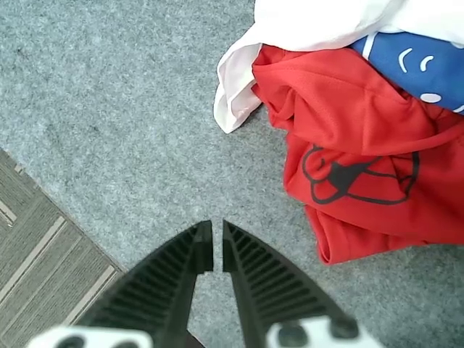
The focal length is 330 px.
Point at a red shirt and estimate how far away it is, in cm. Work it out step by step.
Position in the image: (374, 164)
Endpoints: (358, 54), (358, 257)
Size in pixels = 257 - 54 = 203 px
Real size: about 13.7 cm
Distance = focal length * real size / size in pixels = 330 * 13.7 / 203 = 22.3 cm
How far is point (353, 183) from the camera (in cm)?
22.8
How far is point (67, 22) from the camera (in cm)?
29.8
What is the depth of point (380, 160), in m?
0.229
